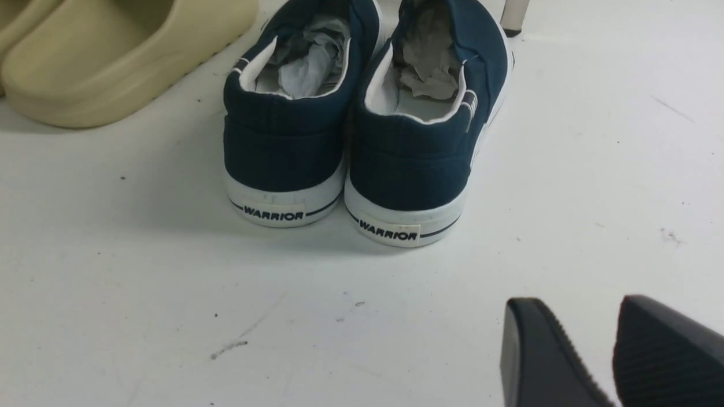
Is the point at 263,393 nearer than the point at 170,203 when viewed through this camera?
Yes

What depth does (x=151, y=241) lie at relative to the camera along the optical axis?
0.928 ft

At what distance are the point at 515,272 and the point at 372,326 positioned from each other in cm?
8.1

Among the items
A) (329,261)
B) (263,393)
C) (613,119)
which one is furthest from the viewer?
(613,119)

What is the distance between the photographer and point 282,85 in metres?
0.298

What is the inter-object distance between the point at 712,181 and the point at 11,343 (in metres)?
0.391

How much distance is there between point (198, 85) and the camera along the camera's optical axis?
15.75 inches

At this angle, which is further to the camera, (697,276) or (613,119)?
(613,119)

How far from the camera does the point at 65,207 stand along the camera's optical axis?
0.985 feet

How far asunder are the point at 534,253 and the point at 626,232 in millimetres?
58

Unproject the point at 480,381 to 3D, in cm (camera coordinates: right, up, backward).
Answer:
(5.1, -7.6, -22.3)

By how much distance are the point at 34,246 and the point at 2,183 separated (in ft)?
0.213

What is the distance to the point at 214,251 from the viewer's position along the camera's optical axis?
277 mm

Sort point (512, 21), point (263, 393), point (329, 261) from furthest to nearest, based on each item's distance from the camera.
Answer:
point (512, 21) → point (329, 261) → point (263, 393)

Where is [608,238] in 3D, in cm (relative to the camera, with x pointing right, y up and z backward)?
(13.5, -1.9, -28.6)

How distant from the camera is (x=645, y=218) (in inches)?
11.75

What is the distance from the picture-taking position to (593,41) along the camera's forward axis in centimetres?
46.4

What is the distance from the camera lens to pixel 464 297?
10.08 inches

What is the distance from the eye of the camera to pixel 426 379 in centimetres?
22.4

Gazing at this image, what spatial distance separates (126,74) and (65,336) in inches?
7.17

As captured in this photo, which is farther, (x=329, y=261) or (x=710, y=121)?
(x=710, y=121)

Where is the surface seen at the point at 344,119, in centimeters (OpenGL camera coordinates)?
(-0.9, 4.3, -26.8)

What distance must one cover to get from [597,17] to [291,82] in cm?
34.9
